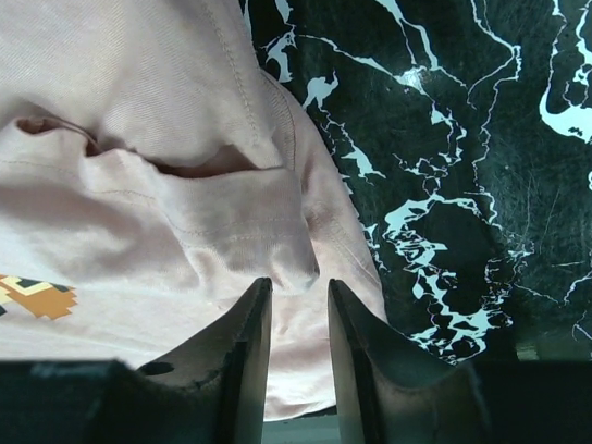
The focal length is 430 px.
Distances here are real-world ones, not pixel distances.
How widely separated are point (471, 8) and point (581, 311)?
0.697 feet

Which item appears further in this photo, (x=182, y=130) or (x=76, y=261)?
(x=76, y=261)

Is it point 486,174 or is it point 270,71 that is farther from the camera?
point 486,174

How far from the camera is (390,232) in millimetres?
220

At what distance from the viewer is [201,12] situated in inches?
4.69

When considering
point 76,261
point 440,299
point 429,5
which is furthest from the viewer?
point 440,299

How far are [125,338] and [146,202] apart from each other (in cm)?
17.8

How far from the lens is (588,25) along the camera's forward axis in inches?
5.48

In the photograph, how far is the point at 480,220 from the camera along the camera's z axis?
20.9 centimetres

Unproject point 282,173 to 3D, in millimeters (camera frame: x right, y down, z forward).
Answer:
(-5, -17, 155)

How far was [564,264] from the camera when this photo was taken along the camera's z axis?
0.23m

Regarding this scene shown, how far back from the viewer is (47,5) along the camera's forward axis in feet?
0.43

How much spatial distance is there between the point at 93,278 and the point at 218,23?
125 mm

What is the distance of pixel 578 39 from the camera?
143 mm

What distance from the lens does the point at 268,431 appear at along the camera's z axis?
472 millimetres

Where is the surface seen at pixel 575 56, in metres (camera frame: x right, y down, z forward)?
(0.097, -0.058, 0.147)

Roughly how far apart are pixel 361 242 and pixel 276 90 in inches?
3.53

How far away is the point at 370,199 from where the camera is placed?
204 millimetres

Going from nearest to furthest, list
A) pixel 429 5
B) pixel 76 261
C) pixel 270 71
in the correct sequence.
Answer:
pixel 429 5 → pixel 270 71 → pixel 76 261

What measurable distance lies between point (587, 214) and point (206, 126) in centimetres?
18.1

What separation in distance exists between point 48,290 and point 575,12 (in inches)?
12.36

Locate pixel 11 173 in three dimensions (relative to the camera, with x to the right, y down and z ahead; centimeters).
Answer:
(-11.3, -1.9, 17.0)
